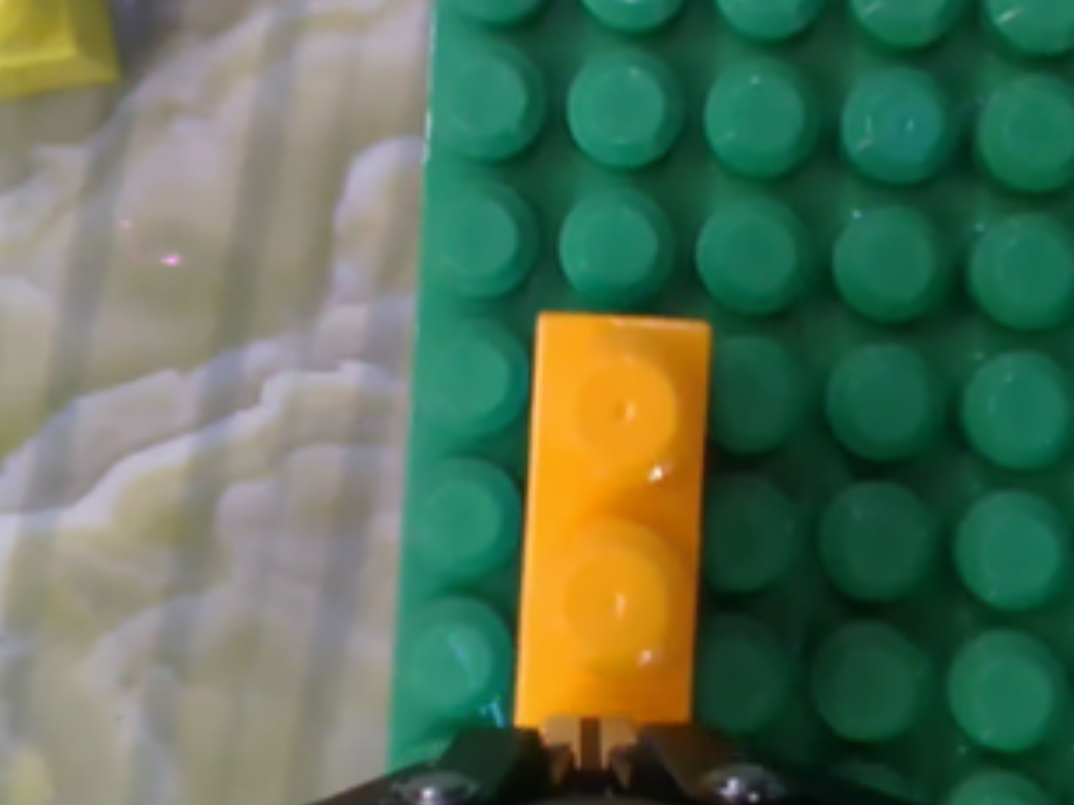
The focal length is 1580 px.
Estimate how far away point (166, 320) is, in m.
0.416
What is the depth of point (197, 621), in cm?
41.6
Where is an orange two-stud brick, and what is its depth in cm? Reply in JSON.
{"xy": [620, 369], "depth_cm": 26.9}
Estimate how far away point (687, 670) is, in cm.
27.7
